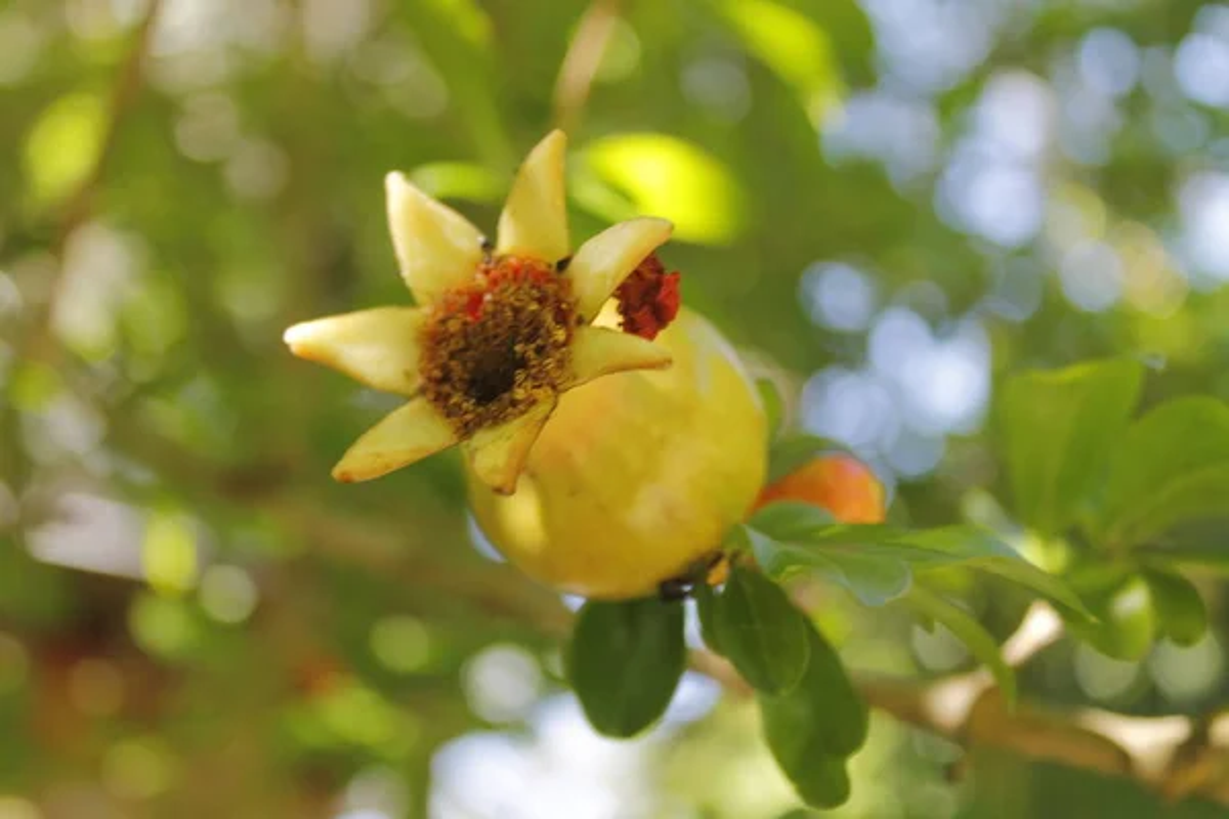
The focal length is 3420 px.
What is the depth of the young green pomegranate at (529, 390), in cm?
44.7
